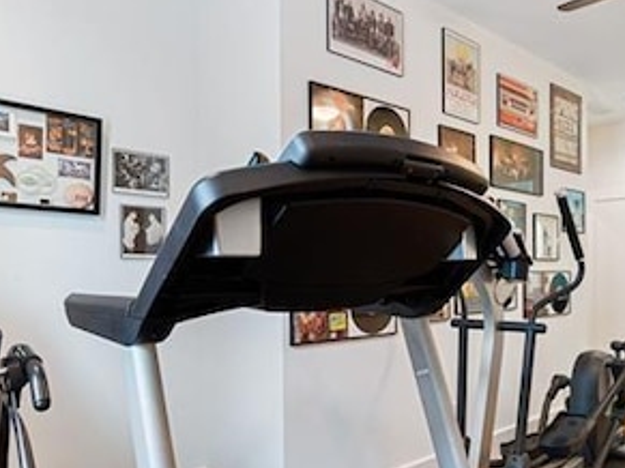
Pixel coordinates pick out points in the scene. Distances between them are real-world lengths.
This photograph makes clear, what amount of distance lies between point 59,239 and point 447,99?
2.23m

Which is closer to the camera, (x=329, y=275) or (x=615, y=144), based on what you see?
(x=329, y=275)

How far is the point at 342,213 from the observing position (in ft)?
2.81

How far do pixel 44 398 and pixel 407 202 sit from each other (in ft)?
3.42

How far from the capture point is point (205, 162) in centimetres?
307

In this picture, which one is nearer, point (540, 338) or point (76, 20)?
point (76, 20)

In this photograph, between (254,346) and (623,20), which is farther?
(623,20)

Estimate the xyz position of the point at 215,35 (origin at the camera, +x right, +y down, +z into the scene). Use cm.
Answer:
(-47, -104, 305)

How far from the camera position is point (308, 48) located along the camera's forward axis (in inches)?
104

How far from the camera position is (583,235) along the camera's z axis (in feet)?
14.3

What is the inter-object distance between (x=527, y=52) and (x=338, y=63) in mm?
1880

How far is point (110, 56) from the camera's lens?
2920 millimetres

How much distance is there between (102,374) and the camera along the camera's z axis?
274 centimetres

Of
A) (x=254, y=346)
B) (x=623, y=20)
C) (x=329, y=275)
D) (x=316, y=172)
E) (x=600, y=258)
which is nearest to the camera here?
(x=316, y=172)

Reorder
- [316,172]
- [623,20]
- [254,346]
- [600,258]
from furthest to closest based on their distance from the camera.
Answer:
[600,258] → [623,20] → [254,346] → [316,172]

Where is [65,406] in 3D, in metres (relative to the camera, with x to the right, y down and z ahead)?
(-1.12, 0.82, 2.65)

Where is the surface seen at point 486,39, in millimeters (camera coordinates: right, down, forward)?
(1196, -1292, 3542)

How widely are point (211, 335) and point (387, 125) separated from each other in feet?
4.87

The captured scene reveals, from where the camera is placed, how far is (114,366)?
9.03 ft

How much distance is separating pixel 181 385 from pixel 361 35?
210cm

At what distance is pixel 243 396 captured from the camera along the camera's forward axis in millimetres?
2687

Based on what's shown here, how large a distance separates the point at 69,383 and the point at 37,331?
285 mm

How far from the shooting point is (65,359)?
8.71 feet
